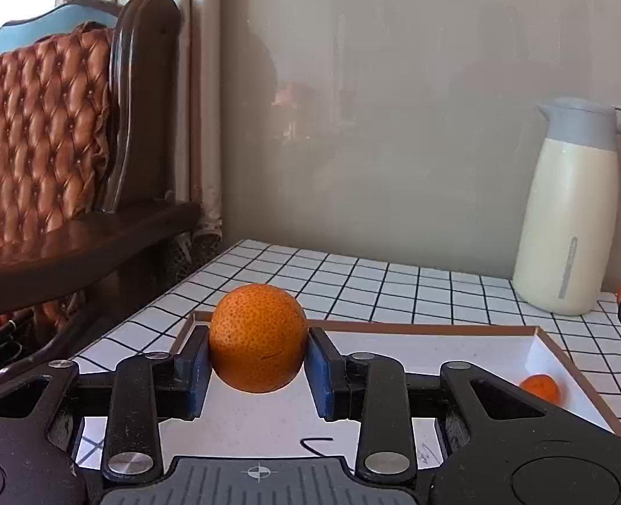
Given the point at (125, 227) and the point at (190, 119), return the one farther from the camera.
My answer is the point at (190, 119).
Distance of the point at (89, 96) from the lens? Answer in cm. Roughly is fine.
About 56cm from the camera.
How distant is the point at (190, 119) from the point at (23, 35)? Answer in cm. Roughly is fine.
Just about 41cm.
The point at (23, 35) is how far from the camera? Answer in cm. Roughly is fine.
Approximately 64cm.
What's the camera depth reading for the point at (517, 301)? Answer in cm. Roughly is fine.
Its depth is about 56cm.
Give me the range from the camera to the point at (132, 263). Answer in cm. Roughly is fine.
Its depth is about 59cm.
